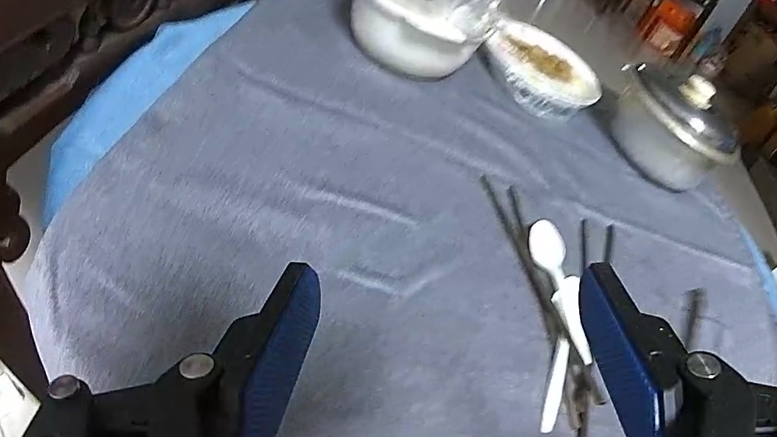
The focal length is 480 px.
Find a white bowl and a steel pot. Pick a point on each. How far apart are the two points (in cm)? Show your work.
White bowl: at (409, 42), depth: about 51.6 cm
Steel pot: at (671, 130), depth: about 58.3 cm
Gap across the image: about 34.8 cm
Depth gap = 58.3 - 51.6 = 6.7 cm
Distance = sqrt(gap across the image^2 + depth gap^2) = sqrt(34.8^2 + 6.7^2) = 35.4 cm
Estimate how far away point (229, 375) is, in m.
0.071
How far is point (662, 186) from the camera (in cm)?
64.4
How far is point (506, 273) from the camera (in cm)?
39.6
